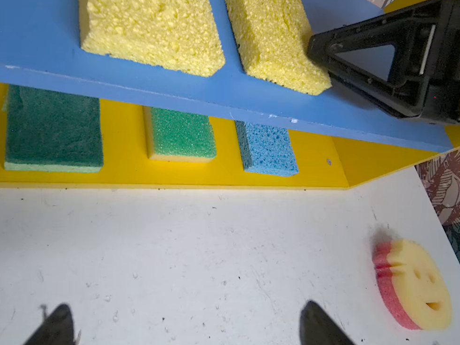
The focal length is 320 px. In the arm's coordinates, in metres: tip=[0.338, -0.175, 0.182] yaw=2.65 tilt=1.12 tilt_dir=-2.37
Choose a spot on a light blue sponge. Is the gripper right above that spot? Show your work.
Light blue sponge: pixel (268, 150)
Where the gripper would land: (53, 334)
Error right in the image ≈ 0.200 m
Error up in the image ≈ 0.177 m
Image right, in the arm's axes = (cos(yaw), sin(yaw)) = (cos(2.65), sin(2.65)) = (-0.882, 0.472)
Image up, in the arm's axes = (-sin(yaw), cos(yaw)) = (-0.472, -0.882)
Move = error right × image right + error up × image up = 0.200 × (-0.882, 0.472) + 0.177 × (-0.472, -0.882) = (-0.260, -0.062) m
Target = tip + move = (0.338, -0.175) + (-0.260, -0.062) = (0.078, -0.237) m
Length of the move = √((-0.260)² + (-0.062)²) = 0.267 m
Lined up (within 0.02 m)? 0.267 ≥ 0.02, so no
